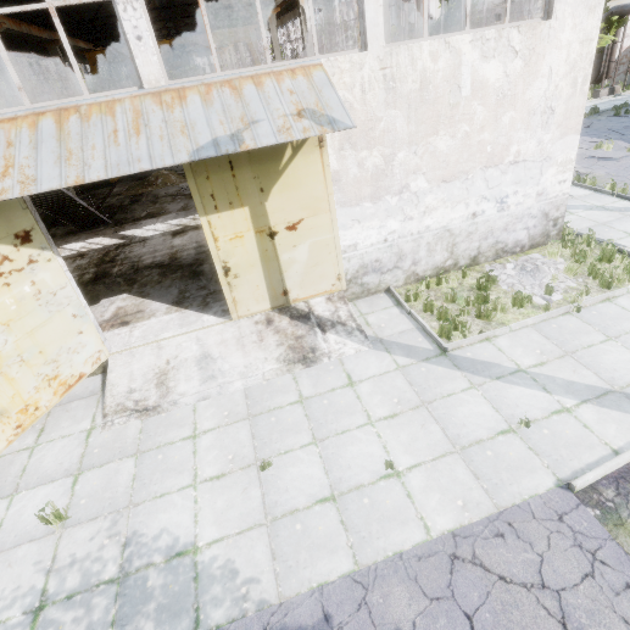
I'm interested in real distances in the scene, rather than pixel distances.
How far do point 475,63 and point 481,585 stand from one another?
8919 mm

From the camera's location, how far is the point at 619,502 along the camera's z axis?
5.13 metres

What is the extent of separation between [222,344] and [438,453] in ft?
16.5

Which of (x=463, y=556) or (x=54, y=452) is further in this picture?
(x=54, y=452)

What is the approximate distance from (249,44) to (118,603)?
2653cm

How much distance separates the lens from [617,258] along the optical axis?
9491mm

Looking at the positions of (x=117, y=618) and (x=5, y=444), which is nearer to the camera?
(x=117, y=618)

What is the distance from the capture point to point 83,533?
6.04m

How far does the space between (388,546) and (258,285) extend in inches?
225

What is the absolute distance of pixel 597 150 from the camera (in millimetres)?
16817

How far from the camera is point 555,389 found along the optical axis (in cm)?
672

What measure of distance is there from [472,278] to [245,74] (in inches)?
277

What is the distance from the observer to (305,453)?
6508 millimetres

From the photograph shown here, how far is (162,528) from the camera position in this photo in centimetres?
589

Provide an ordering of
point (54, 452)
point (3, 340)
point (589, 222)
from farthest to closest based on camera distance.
point (589, 222), point (54, 452), point (3, 340)

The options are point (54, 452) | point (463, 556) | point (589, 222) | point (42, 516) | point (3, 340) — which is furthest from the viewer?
point (589, 222)

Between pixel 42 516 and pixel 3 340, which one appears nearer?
pixel 42 516

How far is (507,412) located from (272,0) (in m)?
24.1

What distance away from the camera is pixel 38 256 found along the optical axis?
7.21m

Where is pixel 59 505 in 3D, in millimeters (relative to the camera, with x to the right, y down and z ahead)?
(-4050, 2992, 6495)

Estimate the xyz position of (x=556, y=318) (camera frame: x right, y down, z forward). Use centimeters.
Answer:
(513, 6, 818)

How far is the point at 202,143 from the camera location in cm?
593

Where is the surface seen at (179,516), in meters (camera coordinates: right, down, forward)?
(-1.98, 2.94, 6.00)
